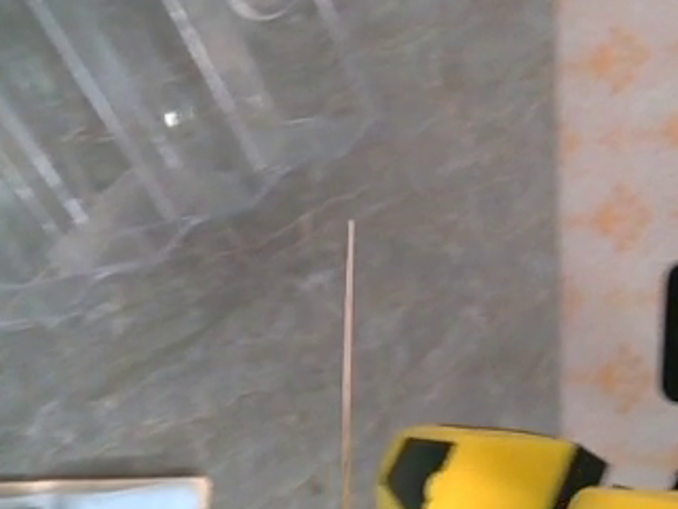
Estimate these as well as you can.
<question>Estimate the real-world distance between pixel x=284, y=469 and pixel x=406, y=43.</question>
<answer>0.260 meters</answer>
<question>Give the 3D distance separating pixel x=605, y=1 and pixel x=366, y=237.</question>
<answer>0.419 meters</answer>
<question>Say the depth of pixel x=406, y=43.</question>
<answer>0.498 meters</answer>
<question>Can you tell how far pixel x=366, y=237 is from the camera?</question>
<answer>0.452 meters</answer>
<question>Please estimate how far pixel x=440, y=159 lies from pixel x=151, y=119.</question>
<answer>0.244 meters</answer>
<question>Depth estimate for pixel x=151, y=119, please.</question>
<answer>0.326 meters</answer>
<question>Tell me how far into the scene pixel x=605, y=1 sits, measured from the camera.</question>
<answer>0.740 meters</answer>
